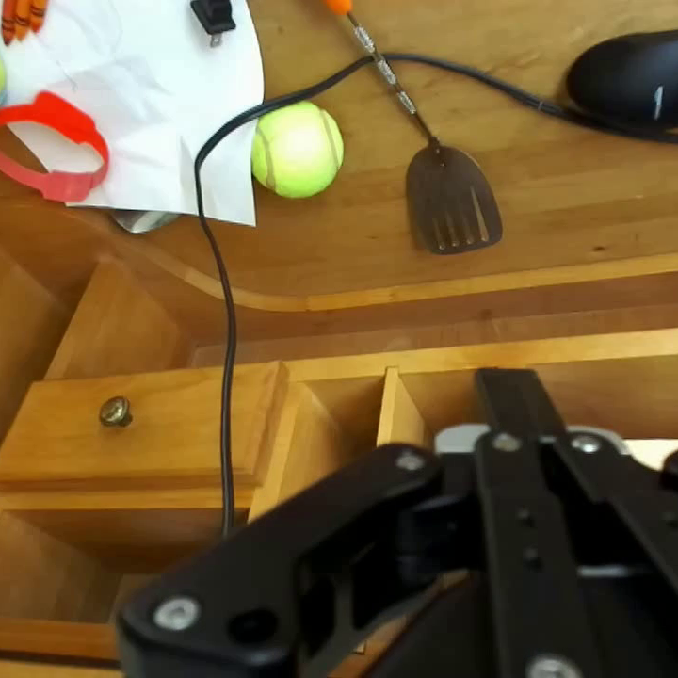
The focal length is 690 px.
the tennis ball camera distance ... 44 cm
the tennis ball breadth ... 6 cm
